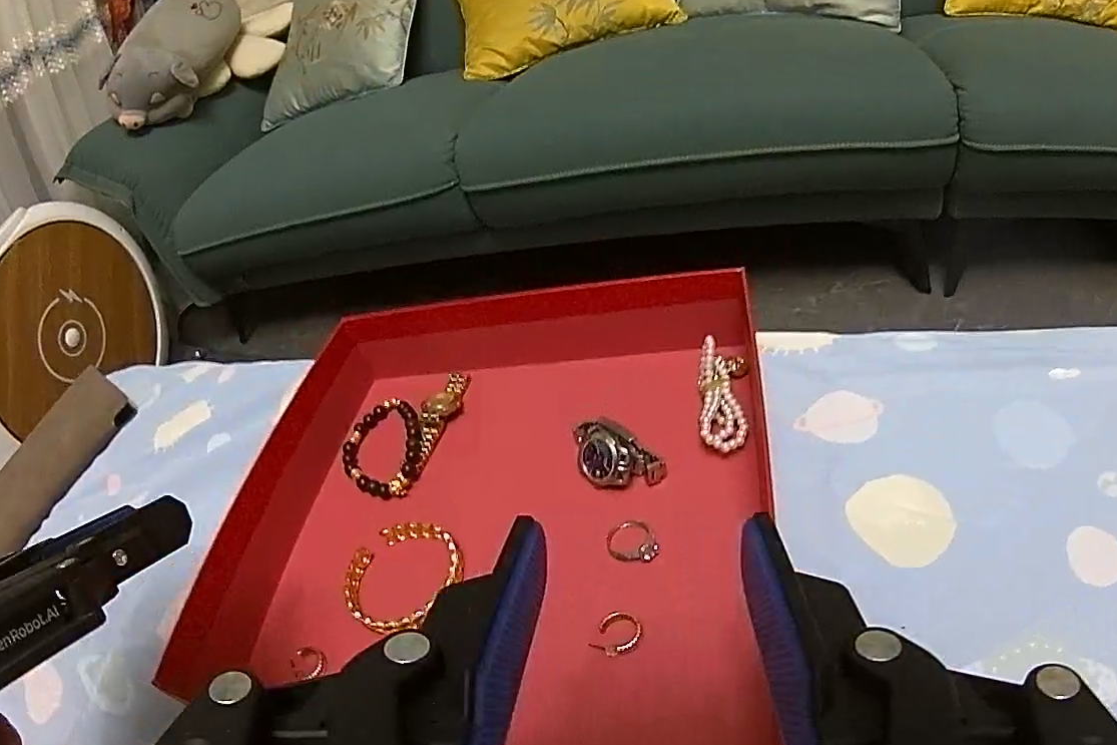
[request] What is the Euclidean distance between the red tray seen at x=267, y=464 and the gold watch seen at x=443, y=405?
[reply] approx 0.102 meters
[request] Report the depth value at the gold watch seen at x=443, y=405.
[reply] Estimated at 0.322 meters.
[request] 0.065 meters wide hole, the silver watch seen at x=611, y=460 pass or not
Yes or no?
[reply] yes
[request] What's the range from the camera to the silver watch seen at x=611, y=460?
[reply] About 0.271 meters.
